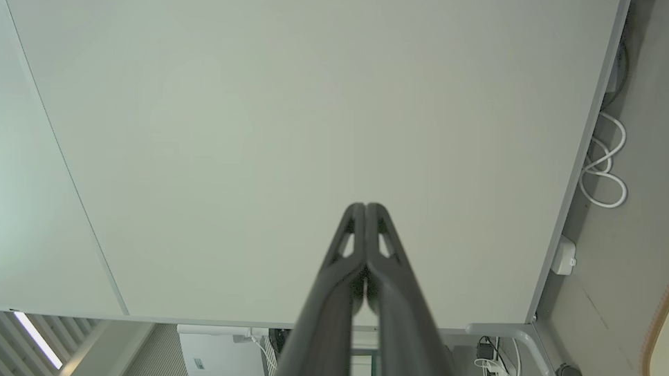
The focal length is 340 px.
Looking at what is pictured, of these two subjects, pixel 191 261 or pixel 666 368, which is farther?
pixel 191 261

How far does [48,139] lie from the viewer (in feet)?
2.59

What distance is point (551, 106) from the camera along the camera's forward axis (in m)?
0.64

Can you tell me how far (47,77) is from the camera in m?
0.72

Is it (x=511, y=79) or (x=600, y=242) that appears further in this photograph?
(x=600, y=242)

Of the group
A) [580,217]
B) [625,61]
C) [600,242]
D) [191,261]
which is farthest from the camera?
[191,261]

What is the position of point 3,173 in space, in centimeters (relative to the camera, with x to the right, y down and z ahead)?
(-78.9, -3.5, 85.3)

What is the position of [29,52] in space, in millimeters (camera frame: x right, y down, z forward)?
(-598, -267, 700)

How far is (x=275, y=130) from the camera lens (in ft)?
2.39

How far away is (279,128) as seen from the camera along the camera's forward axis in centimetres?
72.7

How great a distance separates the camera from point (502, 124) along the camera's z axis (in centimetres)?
66.4

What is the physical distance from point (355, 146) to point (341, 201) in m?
0.14

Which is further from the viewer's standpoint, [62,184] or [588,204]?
[62,184]

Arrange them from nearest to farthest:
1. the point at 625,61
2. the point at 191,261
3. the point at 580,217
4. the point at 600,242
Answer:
1. the point at 625,61
2. the point at 600,242
3. the point at 580,217
4. the point at 191,261

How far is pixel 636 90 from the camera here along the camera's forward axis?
594 millimetres

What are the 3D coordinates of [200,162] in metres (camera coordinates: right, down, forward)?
(-0.294, -0.056, 0.781)

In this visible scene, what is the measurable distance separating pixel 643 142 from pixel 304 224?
728 millimetres

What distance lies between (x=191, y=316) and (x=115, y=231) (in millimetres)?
319

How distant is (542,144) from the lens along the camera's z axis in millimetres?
672

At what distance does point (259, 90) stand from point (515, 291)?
0.81 metres

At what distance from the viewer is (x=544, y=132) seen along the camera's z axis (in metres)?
0.66

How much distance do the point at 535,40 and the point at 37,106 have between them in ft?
3.33

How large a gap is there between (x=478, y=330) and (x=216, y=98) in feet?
2.94
